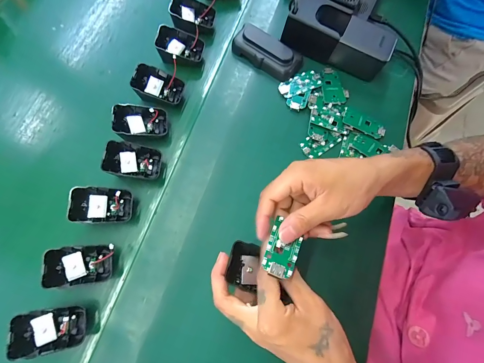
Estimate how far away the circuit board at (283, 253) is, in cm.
26.2
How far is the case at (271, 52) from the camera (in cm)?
41.1
